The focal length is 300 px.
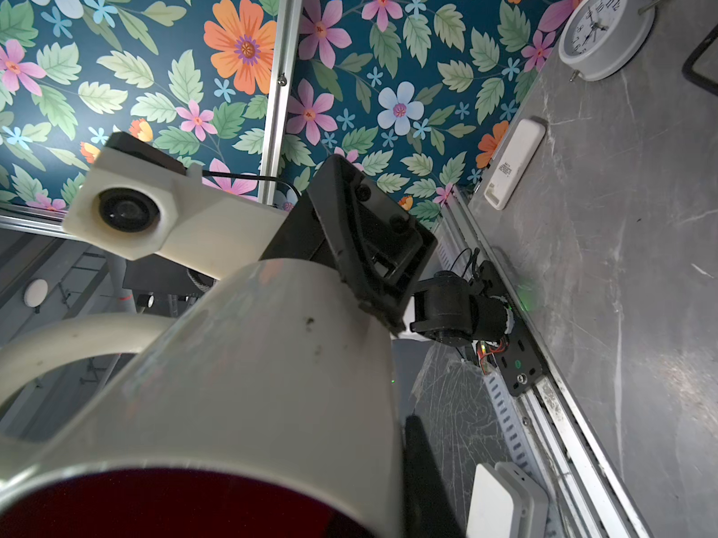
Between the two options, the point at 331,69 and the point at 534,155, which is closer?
the point at 534,155

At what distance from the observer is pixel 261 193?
62.7 cm

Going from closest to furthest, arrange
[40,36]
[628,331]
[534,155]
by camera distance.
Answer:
[628,331], [534,155], [40,36]

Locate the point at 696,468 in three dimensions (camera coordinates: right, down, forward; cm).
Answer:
(27.4, 15.3, 22.0)

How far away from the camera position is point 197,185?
0.498 feet

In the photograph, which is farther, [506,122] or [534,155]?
[506,122]

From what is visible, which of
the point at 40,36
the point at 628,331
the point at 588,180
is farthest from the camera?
the point at 40,36

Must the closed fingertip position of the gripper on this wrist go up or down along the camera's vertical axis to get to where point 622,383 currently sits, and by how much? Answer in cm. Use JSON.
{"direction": "down", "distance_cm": 6.1}

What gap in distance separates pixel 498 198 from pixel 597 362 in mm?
277

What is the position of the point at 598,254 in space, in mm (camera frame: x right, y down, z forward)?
(277, -15, 319)

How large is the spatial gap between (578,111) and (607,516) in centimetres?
43.9

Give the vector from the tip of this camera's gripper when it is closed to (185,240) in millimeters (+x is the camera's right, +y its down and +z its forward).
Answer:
(-93, -61, 61)

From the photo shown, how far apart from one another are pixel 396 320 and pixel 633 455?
1.106ft

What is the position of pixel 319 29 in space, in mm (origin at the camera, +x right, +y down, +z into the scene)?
(-59, -353, 471)

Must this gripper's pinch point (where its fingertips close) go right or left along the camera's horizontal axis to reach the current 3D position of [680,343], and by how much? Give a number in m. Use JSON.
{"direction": "right", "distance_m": 0.274}

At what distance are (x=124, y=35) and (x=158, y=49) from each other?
0.042m

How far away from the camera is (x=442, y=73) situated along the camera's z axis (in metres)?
0.512

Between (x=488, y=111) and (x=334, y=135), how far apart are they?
0.988 ft

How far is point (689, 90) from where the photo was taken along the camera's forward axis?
0.251 m

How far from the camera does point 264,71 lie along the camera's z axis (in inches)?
19.91

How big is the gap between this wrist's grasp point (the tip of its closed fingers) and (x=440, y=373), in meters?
0.532

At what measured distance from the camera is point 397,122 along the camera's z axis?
0.565 meters

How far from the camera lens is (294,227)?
15.3 centimetres

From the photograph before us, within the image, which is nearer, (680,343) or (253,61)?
(680,343)

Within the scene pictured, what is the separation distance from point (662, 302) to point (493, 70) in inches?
17.58

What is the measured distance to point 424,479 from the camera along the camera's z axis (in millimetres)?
70

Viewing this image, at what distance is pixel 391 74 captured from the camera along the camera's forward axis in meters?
0.513
